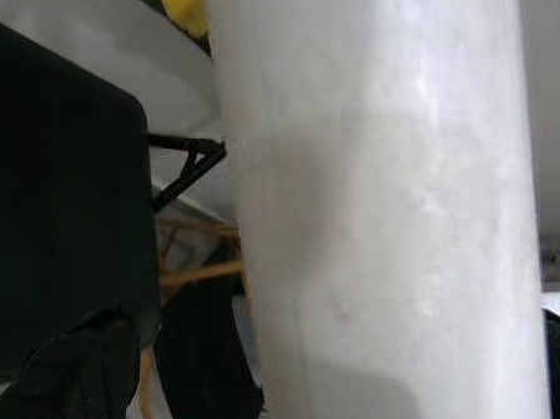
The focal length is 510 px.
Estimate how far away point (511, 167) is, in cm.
6.4
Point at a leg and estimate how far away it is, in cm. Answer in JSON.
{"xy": [386, 291], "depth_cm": 6.1}
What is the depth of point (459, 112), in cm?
6.1
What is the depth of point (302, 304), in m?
0.067
